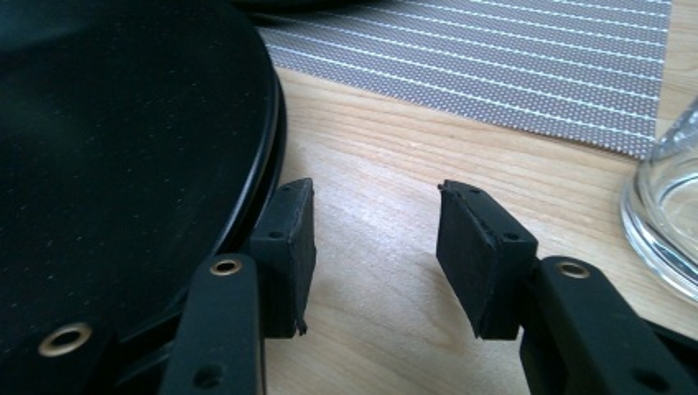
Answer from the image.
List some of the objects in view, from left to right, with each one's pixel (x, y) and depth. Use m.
black plate: [140, 140], 0.141 m
gray striped placemat: [588, 71], 0.157 m
clear glass cup: [659, 206], 0.111 m

